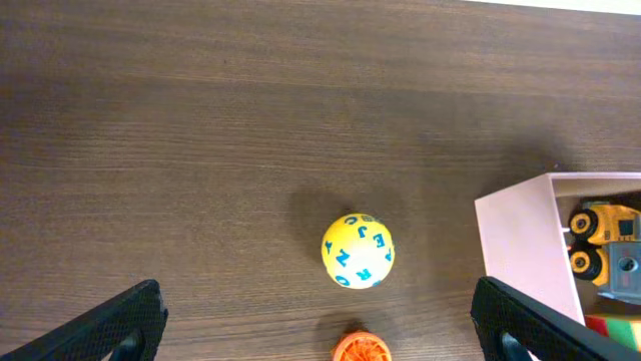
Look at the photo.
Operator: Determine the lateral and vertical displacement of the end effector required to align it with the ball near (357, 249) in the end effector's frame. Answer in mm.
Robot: right: 29 mm, then down: 97 mm
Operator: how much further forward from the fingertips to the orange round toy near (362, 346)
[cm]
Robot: 12.4 cm
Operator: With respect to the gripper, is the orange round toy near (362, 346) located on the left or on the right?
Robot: right
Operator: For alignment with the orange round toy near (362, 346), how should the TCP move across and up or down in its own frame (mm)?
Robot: right: 36 mm, then down: 187 mm
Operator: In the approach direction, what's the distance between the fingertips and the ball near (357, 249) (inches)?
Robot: 5.8 in
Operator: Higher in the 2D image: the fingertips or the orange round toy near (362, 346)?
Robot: the fingertips
